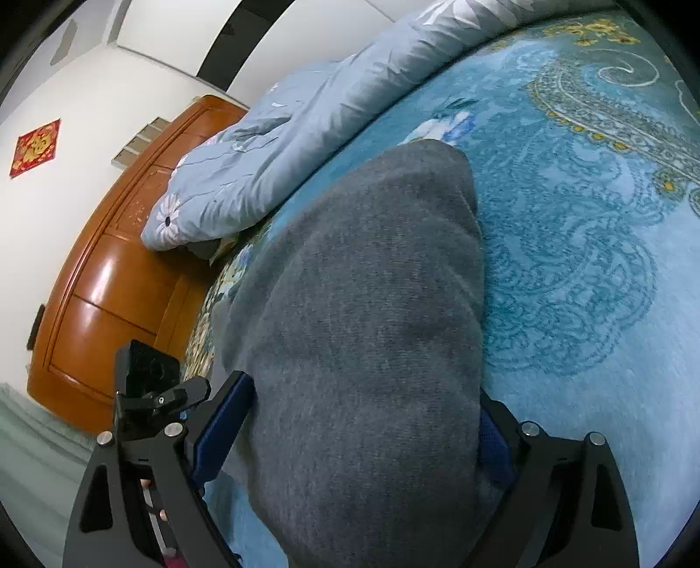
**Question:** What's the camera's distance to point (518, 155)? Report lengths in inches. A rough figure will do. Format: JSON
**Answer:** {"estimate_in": 5}

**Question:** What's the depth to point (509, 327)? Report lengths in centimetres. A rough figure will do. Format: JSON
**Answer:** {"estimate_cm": 10}

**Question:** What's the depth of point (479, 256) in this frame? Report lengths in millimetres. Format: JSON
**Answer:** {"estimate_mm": 107}

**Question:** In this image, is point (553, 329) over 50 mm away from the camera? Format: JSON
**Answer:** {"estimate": true}

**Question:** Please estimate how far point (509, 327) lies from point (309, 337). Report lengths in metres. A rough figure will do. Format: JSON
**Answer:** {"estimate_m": 0.08}

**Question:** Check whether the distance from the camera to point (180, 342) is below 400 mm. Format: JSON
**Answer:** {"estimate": false}

